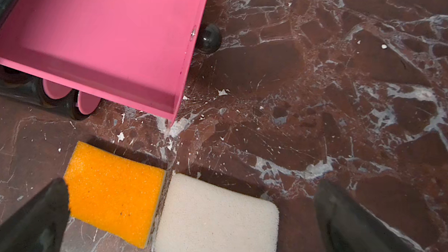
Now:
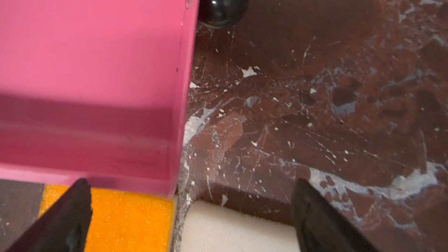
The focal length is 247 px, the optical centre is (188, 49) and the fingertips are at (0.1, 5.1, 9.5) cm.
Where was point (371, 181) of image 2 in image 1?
[293, 166]
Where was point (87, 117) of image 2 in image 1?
[130, 87]
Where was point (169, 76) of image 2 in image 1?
[176, 76]
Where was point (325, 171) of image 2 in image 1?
[266, 159]
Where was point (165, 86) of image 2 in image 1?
[173, 81]
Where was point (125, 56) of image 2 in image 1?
[154, 59]
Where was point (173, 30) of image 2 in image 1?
[180, 52]
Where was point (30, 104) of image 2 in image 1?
[100, 76]
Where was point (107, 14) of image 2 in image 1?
[147, 37]
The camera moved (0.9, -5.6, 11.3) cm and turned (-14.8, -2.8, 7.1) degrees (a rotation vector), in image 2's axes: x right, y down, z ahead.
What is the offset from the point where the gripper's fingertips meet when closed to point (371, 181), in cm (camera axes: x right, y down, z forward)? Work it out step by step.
In image 1: (293, 166)
Lens distortion: small
Without the rotation = (293, 166) rotated by (14.8, 2.8, -7.1) degrees = (308, 83)
Disparity in y = 83 − 181 = -98 px
Pixels from centre = 83 − 49 = 34 px
Depth = (focal length × move down − pixels from centre × move ahead) / disparity = (247 × (-5.6) − 34 × 11.3) / (-98) = (-1383.2 − 384.2) / (-98) = -1767.4 / (-98) = 18.0 cm
Right of the camera ≈ 13.4 cm
Down from the camera ≈ 9.0 cm
Offset = (right, down, depth) − fingertips = (13.4, 9.0, 18.0) − (0.1, 5.1, 9.5) = (13.3, 3.9, 8.5) cm
If I closed now, would that point be between the fingertips? no
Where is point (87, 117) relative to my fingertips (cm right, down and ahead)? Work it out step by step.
In image 1: (130, 87)
Lens distortion: small
Without the rotation = (130, 87) rotated by (14.8, 2.8, -7.1) degrees = (144, 29)
Disparity in y = 29 − 117 = -88 px
Pixels from centre = 29 − 49 = -20 px
Depth = (focal length × move down − pixels from centre × move ahead) / disparity = (247 × (-5.6) − (-20) × 11.3) / (-88) = (-1383.2 − (-226)) / (-88) = -1157.2 / (-88) = 13.2 cm
Right of the camera ≈ -5.4 cm
Down from the camera ≈ 3.4 cm
Offset = (right, down, depth) − fingertips = (-5.4, 3.4, 13.2) − (0.1, 5.1, 9.5) = (-5.5, -1.7, 3.7) cm
If I closed now, would that point be between the fingertips? no
